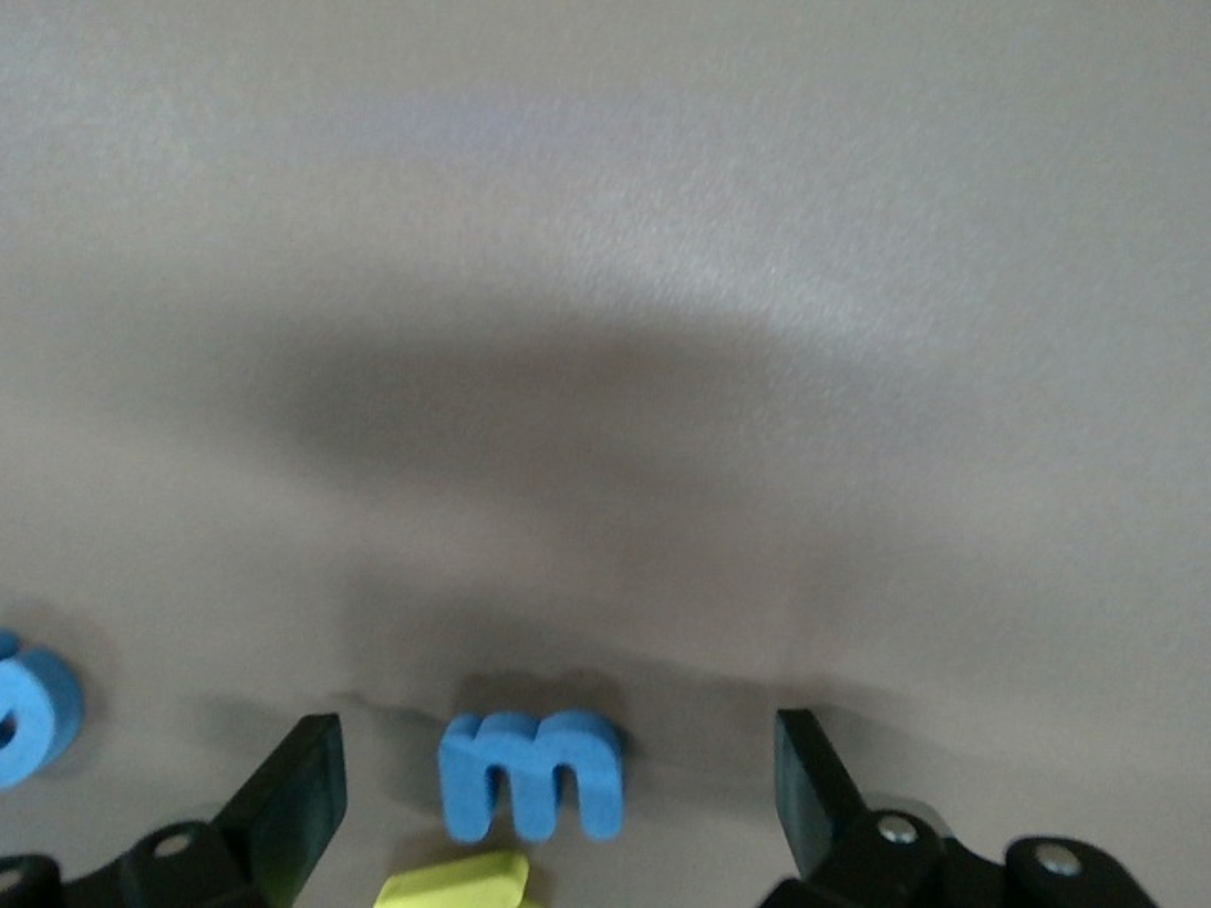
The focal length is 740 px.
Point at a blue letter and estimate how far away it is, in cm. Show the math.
Position in the image: (532, 770)
Edge pixels: (440, 779), (623, 774)
Apparent span = √((623 − 440)² + (779 − 774)²) = 183 px
True span ≈ 3.7 cm
Depth = focal length × true span ÷ apparent span = 740 × 3.7 ÷ 183 = 15.0 cm
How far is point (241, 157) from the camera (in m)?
0.135
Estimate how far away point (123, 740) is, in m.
0.156
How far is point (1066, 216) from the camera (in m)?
0.128
